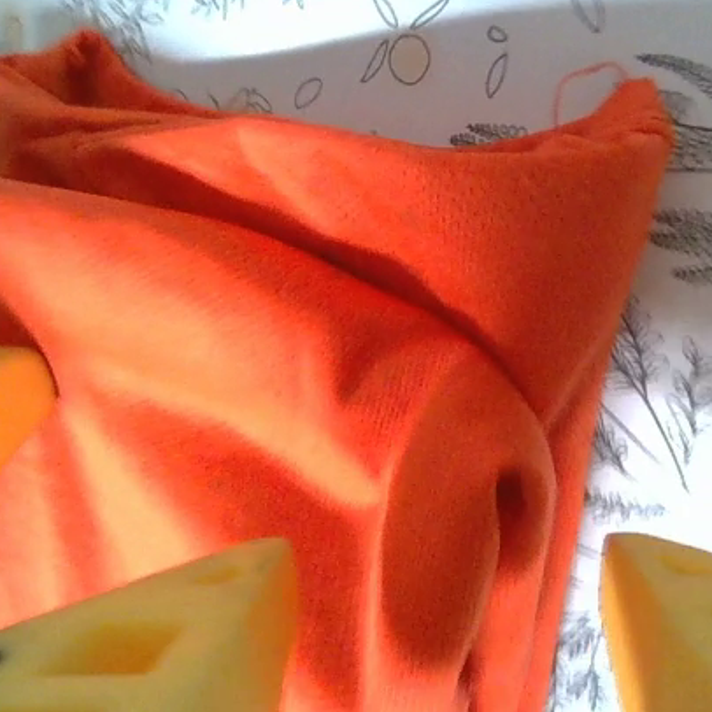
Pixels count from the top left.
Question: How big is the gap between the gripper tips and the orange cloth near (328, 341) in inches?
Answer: 1.5

